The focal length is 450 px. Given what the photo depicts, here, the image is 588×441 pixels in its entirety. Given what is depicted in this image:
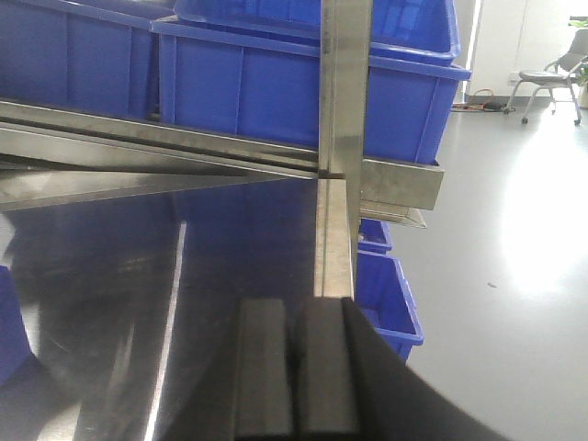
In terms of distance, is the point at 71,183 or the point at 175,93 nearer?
the point at 71,183

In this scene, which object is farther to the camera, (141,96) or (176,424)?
(141,96)

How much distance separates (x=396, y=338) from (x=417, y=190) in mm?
367

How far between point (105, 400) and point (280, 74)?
0.521m

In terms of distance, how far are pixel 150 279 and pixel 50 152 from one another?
383mm

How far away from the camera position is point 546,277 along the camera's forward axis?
1.751 metres

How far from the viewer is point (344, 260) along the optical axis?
438 mm

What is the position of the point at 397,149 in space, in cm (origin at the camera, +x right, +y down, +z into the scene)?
(16.2, -8.7, 71.0)

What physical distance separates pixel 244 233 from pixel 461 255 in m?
1.617

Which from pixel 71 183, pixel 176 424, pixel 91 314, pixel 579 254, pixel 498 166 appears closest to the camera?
pixel 176 424

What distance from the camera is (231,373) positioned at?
84mm

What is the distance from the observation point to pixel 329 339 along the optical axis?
9.6cm

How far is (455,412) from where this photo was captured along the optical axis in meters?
0.072

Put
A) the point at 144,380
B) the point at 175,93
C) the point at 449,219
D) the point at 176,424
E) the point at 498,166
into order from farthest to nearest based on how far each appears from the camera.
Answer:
the point at 498,166 → the point at 449,219 → the point at 175,93 → the point at 144,380 → the point at 176,424

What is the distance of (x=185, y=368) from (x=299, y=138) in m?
0.474

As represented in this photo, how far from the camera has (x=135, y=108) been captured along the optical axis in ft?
2.517

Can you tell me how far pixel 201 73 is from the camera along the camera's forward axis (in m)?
0.689

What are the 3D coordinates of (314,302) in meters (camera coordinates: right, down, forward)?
(0.005, 0.023, 0.108)

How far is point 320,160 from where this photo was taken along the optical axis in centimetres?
65.6

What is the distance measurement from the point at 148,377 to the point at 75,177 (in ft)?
1.473

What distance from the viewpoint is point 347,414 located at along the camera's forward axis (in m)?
0.078

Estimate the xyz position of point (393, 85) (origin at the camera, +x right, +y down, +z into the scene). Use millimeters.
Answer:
(148, -176, 675)
